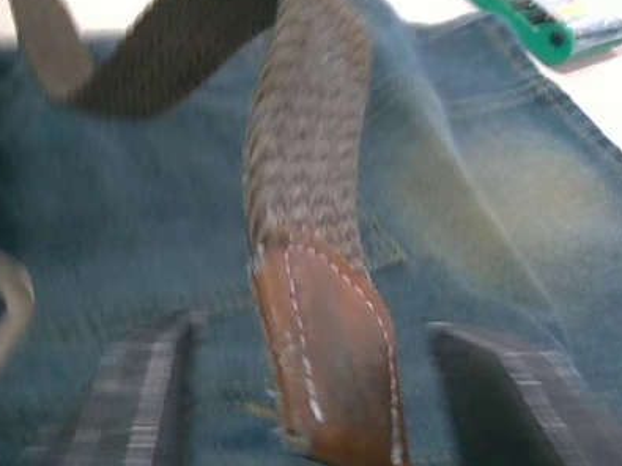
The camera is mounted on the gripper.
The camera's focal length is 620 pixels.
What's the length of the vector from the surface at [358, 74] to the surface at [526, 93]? 270 mm.
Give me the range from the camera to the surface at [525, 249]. 280 mm.
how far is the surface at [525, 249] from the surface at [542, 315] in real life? 38 mm.
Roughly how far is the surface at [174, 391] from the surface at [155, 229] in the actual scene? 145 mm.
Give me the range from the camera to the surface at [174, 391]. 74 mm.
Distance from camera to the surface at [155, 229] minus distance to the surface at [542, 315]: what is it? -40 mm.
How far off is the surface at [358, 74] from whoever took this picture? 137 mm.
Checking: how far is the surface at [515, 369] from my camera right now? 77 mm.
